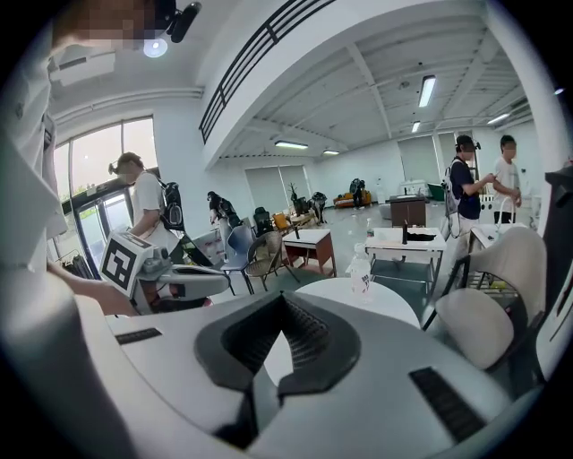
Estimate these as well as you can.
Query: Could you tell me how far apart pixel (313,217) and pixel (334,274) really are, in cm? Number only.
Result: 329.2
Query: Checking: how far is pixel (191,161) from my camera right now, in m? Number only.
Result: 3.074
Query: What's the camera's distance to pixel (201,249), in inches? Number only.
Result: 117.0
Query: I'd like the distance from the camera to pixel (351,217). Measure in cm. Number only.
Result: 451.6
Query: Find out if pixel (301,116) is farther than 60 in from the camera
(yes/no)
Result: Yes.
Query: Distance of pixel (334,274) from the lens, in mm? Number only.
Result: 1940
